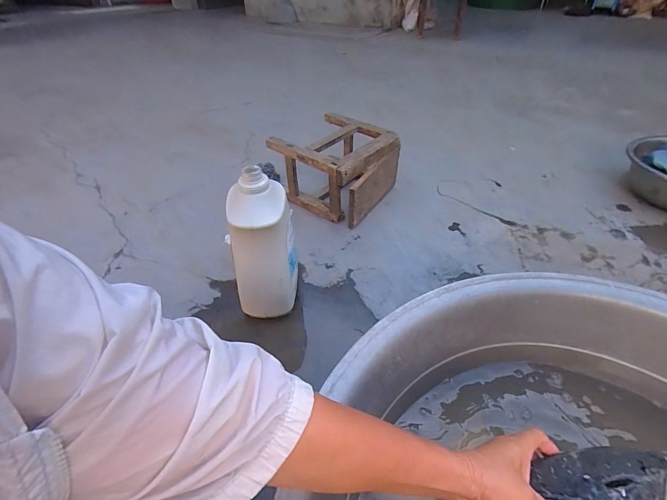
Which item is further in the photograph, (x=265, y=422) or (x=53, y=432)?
(x=265, y=422)

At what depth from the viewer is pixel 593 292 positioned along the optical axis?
525mm

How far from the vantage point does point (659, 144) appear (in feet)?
3.34

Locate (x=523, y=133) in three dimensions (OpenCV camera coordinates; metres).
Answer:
(0.815, -0.498, 1.426)

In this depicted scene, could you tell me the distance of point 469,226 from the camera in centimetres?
98.6

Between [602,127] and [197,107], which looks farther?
[197,107]

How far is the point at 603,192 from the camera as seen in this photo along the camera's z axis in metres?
1.09

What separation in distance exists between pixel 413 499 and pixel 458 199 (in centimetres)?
87.0

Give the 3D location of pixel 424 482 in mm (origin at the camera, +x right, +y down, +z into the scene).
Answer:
(81, 204, 297)

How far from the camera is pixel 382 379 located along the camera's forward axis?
47.2 centimetres

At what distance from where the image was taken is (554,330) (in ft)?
1.83

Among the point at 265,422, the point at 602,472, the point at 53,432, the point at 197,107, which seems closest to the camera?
the point at 53,432

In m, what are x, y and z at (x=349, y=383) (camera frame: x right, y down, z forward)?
(0.021, 0.168, 0.430)

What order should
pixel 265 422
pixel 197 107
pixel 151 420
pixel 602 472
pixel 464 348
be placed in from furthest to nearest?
1. pixel 197 107
2. pixel 464 348
3. pixel 602 472
4. pixel 265 422
5. pixel 151 420

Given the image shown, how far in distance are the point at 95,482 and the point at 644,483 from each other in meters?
0.45

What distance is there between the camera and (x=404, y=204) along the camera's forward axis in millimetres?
1082

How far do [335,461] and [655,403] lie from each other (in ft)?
1.89

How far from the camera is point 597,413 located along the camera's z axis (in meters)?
0.52

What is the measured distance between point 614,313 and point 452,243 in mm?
458

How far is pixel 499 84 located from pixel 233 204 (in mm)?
1736

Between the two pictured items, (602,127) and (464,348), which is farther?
(602,127)

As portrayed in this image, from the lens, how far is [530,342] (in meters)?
0.57

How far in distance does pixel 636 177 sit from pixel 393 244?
862 mm
